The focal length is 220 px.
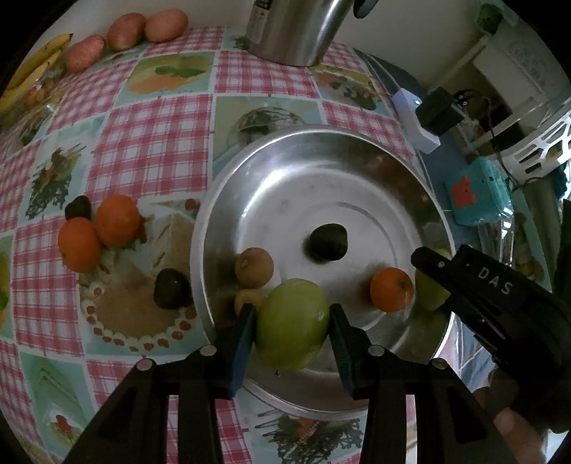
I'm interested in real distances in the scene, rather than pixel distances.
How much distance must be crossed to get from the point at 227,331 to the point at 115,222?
102mm

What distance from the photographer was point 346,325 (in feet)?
0.319

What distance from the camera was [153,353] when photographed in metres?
0.122

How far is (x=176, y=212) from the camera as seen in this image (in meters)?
0.148

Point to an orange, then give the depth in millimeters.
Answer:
(390, 290), 152 millimeters

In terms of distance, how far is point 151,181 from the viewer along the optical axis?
0.480 feet

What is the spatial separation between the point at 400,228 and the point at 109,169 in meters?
0.284

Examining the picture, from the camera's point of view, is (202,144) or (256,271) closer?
(256,271)

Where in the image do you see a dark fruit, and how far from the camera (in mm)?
(328, 242), 155 mm

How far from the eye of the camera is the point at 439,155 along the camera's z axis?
273 mm

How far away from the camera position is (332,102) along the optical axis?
220mm

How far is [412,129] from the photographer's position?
9.37 inches

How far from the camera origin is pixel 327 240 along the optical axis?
15.5 centimetres

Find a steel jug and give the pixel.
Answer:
(296, 32)

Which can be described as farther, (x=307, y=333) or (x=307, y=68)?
(x=307, y=68)

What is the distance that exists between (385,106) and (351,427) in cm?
39.8

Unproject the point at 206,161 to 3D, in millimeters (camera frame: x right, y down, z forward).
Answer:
(-69, -75, 162)

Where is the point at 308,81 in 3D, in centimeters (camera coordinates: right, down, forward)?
(2.4, -21.8, 22.0)

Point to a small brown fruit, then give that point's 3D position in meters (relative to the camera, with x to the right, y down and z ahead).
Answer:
(254,268), at (-0.022, 0.011, 0.135)

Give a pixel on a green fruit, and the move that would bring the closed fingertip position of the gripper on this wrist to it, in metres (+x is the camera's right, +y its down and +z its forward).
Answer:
(293, 323), offset (0.002, -0.001, -0.031)

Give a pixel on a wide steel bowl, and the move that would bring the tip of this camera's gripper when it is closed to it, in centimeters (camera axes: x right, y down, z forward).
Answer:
[357,171], offset (6.5, -11.1, 6.3)

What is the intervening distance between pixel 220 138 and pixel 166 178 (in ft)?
0.197

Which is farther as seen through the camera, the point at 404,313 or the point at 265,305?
the point at 404,313
